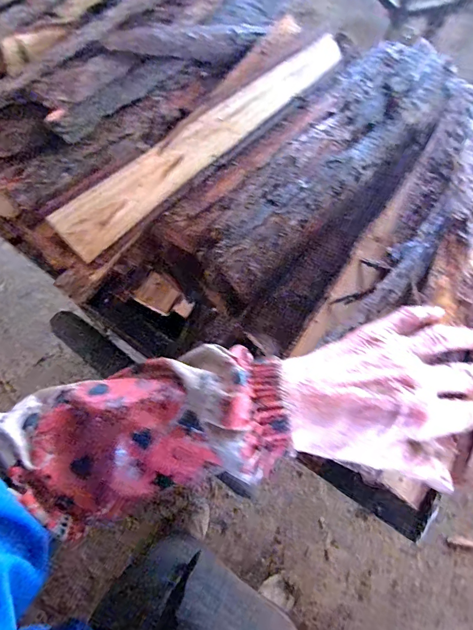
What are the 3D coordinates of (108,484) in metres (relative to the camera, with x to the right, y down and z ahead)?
(-0.085, 0.112, 0.258)

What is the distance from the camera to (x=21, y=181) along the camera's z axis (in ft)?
1.407

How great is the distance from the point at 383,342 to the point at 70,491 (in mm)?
231

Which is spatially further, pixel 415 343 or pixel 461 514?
pixel 461 514

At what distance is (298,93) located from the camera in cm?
55.6

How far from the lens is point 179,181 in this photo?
1.575ft

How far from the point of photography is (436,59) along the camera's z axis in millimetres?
605

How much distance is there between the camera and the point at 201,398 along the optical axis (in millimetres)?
242

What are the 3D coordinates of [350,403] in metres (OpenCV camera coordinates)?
(0.071, 0.055, 0.243)

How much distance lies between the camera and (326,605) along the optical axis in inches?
46.70

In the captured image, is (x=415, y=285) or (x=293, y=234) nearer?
(x=415, y=285)

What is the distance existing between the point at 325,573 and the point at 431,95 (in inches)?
51.35

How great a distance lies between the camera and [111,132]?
1.540 feet

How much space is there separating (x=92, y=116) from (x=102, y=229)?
0.473 ft

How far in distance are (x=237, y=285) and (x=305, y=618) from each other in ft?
4.019

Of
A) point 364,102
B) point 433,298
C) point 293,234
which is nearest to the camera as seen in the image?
point 433,298

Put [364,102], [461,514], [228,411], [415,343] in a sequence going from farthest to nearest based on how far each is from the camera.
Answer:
[461,514]
[364,102]
[415,343]
[228,411]

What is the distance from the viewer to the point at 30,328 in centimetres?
155.8

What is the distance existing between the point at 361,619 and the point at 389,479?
1042 mm

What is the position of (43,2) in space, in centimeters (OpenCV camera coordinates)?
(-28.4, -46.0, 57.4)

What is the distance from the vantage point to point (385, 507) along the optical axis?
0.471 metres

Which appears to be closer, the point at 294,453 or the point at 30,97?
the point at 294,453

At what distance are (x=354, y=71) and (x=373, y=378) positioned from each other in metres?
0.532
